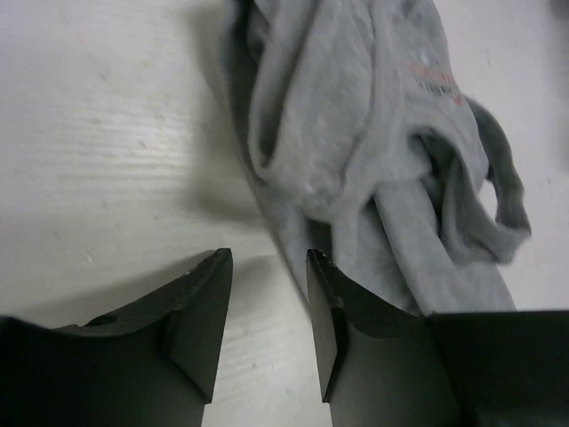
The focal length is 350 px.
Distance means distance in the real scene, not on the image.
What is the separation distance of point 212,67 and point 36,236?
0.095 m

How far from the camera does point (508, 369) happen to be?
30mm

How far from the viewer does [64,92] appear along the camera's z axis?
4.73 inches

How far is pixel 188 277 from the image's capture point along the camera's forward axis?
0.357 ft

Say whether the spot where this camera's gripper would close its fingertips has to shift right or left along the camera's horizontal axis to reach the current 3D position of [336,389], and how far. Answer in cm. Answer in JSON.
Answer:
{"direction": "right", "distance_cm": 1.8}

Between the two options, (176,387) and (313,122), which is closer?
(176,387)

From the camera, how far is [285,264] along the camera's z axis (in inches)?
6.77

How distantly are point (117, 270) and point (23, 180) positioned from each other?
44 mm

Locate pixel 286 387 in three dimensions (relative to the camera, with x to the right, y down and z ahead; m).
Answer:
(0.004, 0.086, 0.175)

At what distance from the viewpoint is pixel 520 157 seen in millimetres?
301

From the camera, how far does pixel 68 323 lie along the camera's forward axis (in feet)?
0.403

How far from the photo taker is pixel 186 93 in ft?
0.469

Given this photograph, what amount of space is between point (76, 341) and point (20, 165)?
0.100m

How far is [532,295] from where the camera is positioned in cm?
32.3

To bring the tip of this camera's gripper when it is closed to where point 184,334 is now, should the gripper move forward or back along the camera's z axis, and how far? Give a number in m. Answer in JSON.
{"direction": "back", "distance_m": 0.067}

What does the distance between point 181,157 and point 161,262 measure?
4.4 cm

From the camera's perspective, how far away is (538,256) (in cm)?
32.6

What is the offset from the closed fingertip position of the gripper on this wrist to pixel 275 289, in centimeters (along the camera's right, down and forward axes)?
(0.3, 1.8, 2.0)

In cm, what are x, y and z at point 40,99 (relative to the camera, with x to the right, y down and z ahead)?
(-8.1, -4.1, 11.7)

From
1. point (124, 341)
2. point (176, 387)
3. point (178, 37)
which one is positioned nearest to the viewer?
point (124, 341)

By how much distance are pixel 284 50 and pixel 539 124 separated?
31.0 cm

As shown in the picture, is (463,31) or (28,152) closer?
(28,152)

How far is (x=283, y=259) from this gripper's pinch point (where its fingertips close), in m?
0.023

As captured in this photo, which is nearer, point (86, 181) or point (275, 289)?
point (86, 181)

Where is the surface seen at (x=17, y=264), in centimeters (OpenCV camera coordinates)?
(-8.7, 1.5, 11.5)

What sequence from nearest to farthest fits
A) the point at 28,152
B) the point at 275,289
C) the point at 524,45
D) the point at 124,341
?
the point at 124,341
the point at 28,152
the point at 275,289
the point at 524,45

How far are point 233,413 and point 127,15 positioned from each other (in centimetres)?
17.4
